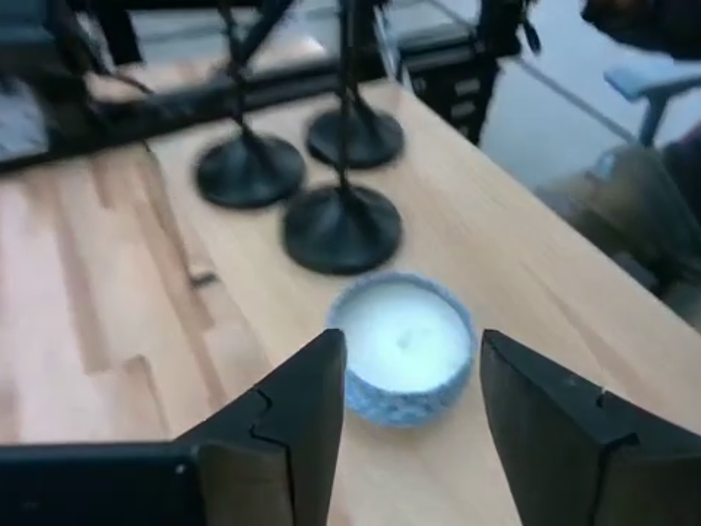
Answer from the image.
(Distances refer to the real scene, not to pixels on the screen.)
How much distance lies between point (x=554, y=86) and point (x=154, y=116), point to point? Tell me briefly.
roughly 187.6 cm
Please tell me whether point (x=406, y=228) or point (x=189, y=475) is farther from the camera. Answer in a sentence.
That's point (x=406, y=228).
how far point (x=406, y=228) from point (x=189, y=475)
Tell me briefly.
Estimated: 24.8 cm.
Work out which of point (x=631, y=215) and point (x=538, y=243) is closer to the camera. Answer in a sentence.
That's point (x=538, y=243).
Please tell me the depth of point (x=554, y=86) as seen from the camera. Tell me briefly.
About 197.3 cm from the camera.
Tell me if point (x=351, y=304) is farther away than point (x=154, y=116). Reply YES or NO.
NO
